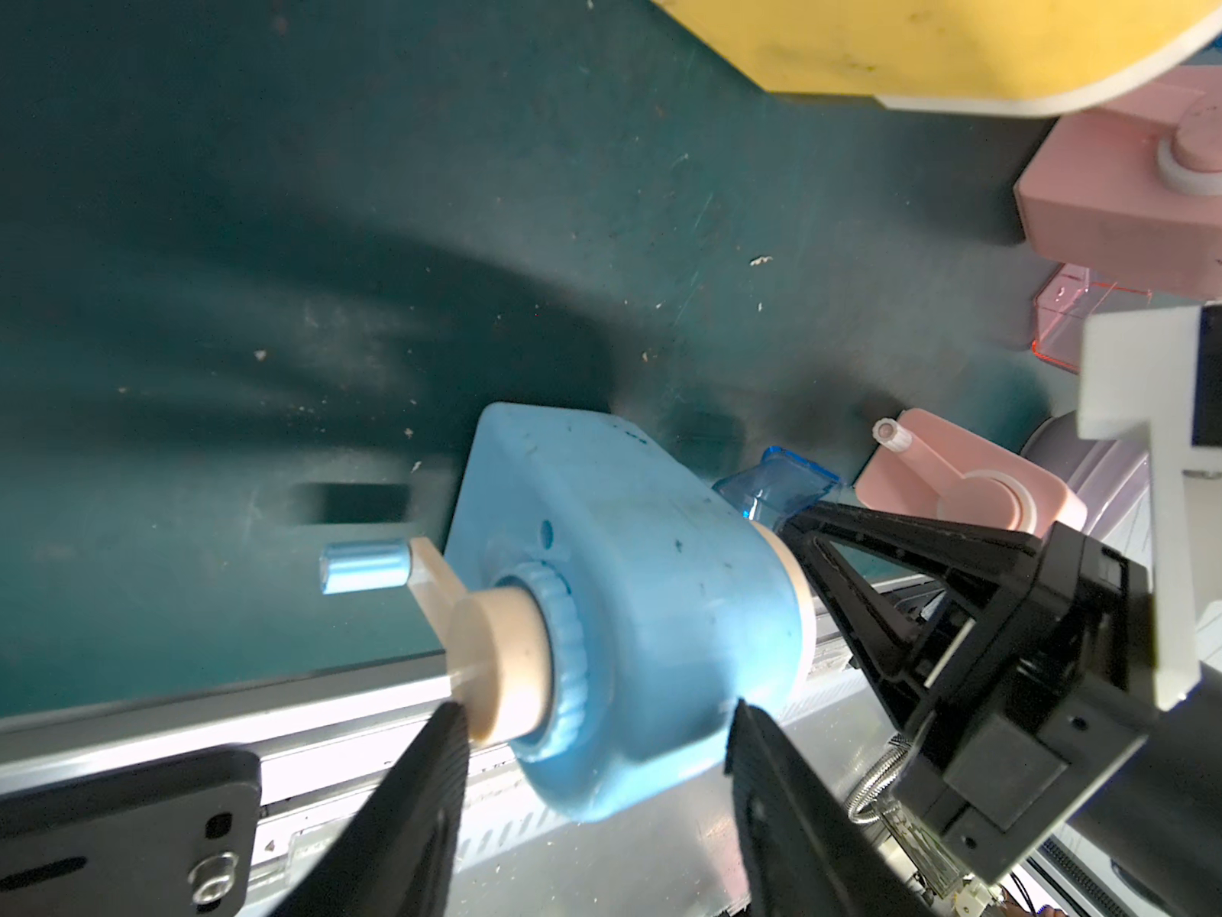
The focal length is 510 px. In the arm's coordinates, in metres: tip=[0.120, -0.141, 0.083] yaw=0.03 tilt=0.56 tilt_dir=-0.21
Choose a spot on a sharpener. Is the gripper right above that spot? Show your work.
Sharpener: pixel (636, 587)
Where the gripper would land: (602, 739)
Error right in the image: about 0.011 m
Error up in the image: about 0.027 m
Image right, in the arm's axes = (cos(yaw), sin(yaw)) = (cos(0.03), sin(0.03)) = (1.000, 0.030)
Image up, in the arm's axes = (-sin(yaw), cos(yaw)) = (-0.030, 1.000)
Move = error right * image right + error up * image up = 0.011 * (1.000, 0.030) + 0.027 * (-0.030, 1.000) = (0.010, 0.027) m
Goal = tip + move = (0.120, -0.141) + (0.010, 0.027) = (0.130, -0.114) m
Length of the move = sqrt(0.010^2 + 0.027^2) = 0.029 m
Lined up (within 0.02 m)? 0.029 >= 0.02, so no
